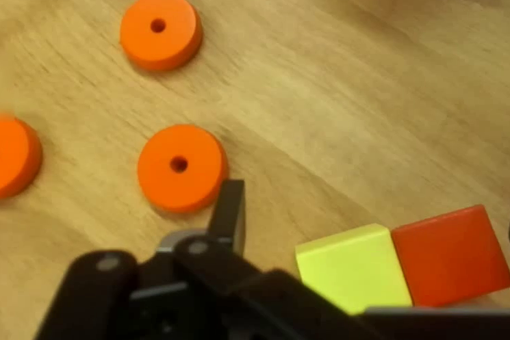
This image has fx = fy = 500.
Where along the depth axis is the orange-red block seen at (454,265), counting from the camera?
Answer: about 6.7 in
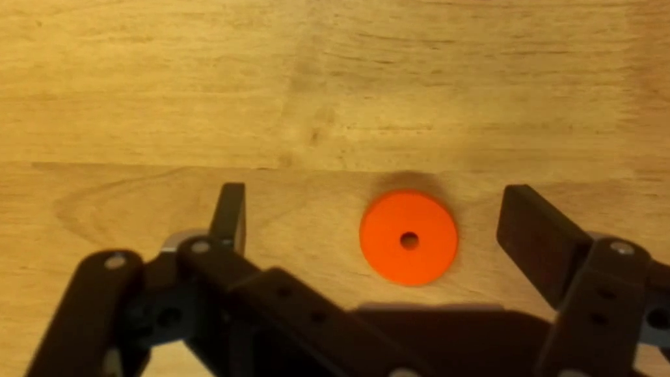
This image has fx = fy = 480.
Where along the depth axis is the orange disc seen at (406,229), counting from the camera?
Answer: about 7.1 in
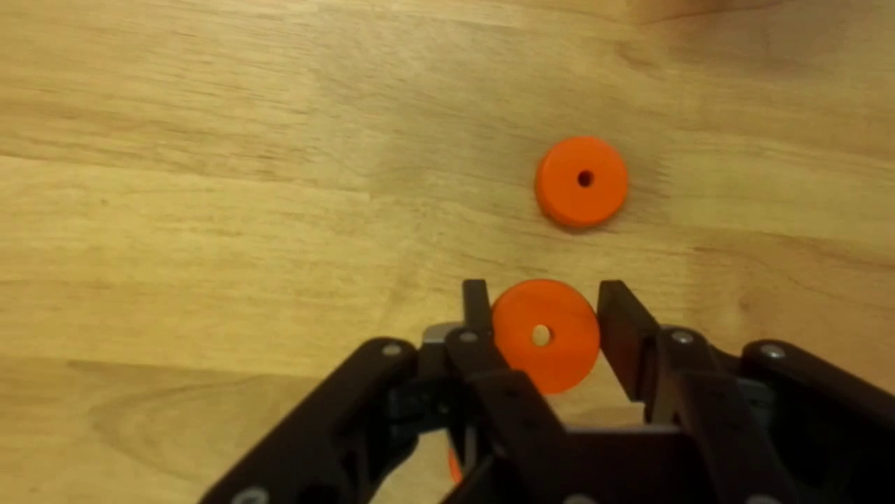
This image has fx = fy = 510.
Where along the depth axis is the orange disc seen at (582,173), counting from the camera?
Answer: about 8.1 in
